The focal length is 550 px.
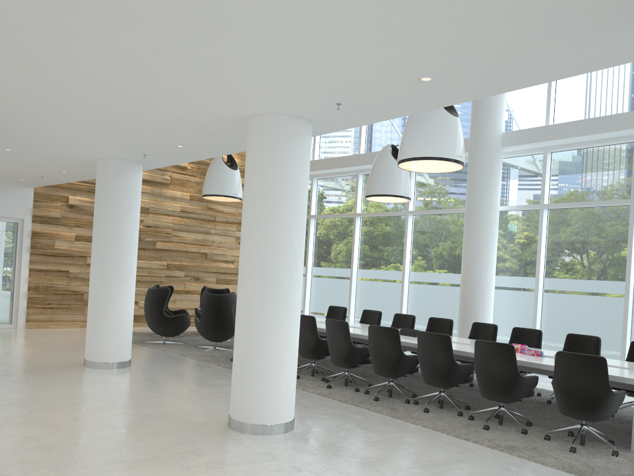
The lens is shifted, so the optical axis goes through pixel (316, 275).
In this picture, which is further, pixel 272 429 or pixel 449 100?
pixel 272 429

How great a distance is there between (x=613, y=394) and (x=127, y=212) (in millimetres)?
6673

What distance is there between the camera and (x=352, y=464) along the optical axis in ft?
15.2

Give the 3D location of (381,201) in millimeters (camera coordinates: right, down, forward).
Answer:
(1243, -1452, 10650)

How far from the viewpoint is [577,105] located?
10219mm

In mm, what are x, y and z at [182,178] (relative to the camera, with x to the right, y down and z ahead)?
(-3523, -2542, 14365)

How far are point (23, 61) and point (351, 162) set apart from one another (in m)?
9.79

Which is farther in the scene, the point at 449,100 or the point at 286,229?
the point at 286,229

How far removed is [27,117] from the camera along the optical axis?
238 inches

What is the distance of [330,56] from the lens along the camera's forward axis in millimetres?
3845

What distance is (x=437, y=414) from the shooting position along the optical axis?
21.4 feet

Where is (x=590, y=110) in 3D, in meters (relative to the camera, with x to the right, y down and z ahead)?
(5.00, -3.04, 10.05)

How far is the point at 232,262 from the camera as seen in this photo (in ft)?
50.8

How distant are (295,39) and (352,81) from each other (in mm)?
822

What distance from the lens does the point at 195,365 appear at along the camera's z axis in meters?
8.81

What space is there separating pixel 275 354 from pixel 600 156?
7723mm

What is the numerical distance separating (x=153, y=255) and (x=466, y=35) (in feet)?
38.6

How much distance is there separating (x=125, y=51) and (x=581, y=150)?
8.81m

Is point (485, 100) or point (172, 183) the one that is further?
point (172, 183)

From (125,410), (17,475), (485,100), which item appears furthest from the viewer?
(485,100)

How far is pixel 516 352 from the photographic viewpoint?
7.21 metres

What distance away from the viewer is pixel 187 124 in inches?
233

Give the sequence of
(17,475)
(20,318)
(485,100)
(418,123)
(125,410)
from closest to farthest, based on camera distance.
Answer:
1. (17,475)
2. (125,410)
3. (418,123)
4. (485,100)
5. (20,318)
